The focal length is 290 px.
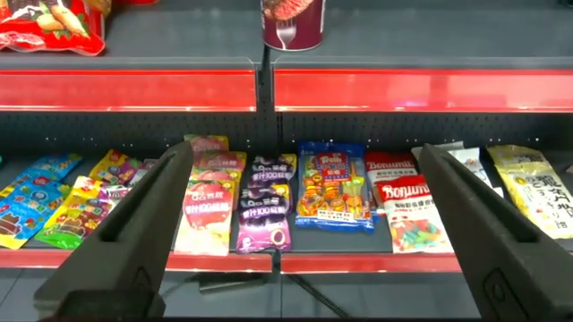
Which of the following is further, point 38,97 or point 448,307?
point 448,307

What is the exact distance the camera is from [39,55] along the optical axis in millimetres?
293

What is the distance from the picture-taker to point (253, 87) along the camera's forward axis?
0.927ft

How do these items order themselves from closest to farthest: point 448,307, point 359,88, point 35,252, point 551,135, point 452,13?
point 359,88, point 452,13, point 35,252, point 551,135, point 448,307

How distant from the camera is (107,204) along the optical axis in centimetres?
66.1

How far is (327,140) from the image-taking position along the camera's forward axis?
29.36 inches

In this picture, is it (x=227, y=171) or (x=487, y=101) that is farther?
(x=227, y=171)

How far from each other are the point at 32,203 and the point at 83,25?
587mm

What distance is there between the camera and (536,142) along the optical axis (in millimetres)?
758

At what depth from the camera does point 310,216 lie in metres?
0.605

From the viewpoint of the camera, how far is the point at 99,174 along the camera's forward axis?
711mm

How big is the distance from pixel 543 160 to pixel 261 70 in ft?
2.608

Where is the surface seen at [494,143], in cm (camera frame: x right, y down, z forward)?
(55.3, -6.4, 76.1)

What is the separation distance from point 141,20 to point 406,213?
0.571 meters

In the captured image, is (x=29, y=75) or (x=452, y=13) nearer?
(x=29, y=75)

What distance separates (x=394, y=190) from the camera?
63.5 cm

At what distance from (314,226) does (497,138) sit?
0.541 metres

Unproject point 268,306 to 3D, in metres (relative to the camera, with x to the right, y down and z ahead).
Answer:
(-0.047, 0.422, 0.894)

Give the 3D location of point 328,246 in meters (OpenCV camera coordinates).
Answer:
(0.090, 0.159, 0.594)

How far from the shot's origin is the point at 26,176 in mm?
723

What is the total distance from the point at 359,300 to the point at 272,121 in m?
0.618

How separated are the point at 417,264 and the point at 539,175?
38.1 centimetres

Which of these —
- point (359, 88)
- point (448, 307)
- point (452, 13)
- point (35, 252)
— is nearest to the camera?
point (359, 88)
